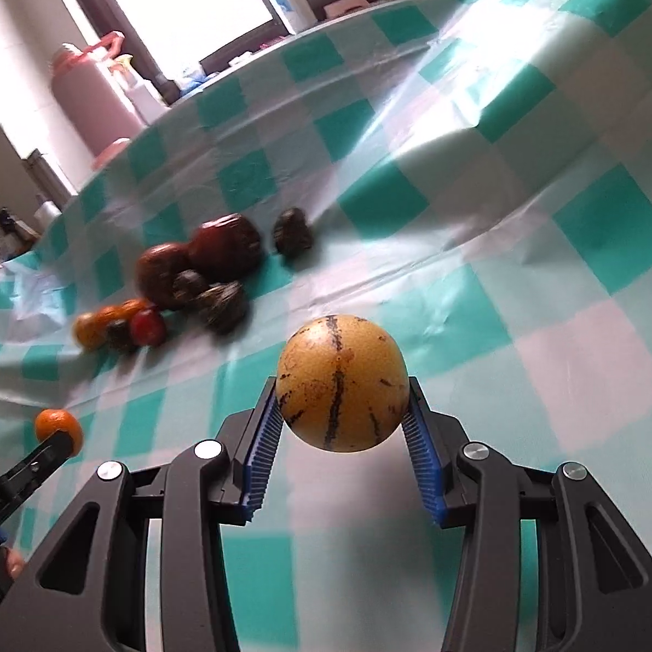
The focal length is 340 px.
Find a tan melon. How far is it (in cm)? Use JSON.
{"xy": [343, 379], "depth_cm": 9.3}
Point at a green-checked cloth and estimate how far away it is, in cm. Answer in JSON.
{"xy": [531, 173], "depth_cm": 15.8}
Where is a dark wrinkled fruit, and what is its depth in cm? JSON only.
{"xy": [224, 250], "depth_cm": 25.5}
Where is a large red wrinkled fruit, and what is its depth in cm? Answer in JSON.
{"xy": [157, 267], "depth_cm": 26.6}
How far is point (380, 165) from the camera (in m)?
0.226
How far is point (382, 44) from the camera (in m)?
0.278
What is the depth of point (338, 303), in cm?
20.6
